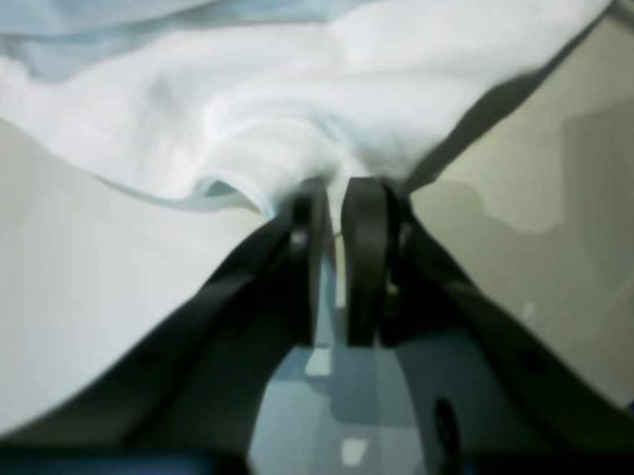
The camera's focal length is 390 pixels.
Q1. Let me know the depth of the spot at [589, 434]. Answer in a sentence.
A1. In this image, the depth of the spot at [589, 434] is roughly 47 mm.

Q2. Could you check which is nearer to the camera, the spot at [499, 345] or the spot at [300, 241]? Answer in a sentence.
A2. The nearer to the camera, of the spot at [499, 345] and the spot at [300, 241], is the spot at [499, 345].

Q3. What is the depth value of the spot at [246, 254]? Answer in a sentence.
A3. Judging by eye, the spot at [246, 254] is 91 mm from the camera.

Q4. How far off is the spot at [87, 430] from the spot at [499, 345]? Answer in a sentence.
A4. The estimated distance from the spot at [87, 430] to the spot at [499, 345] is 61 mm.

Q5. Does the spot at [87, 430] fall at a range of less than 30 mm from the camera?
A5. No

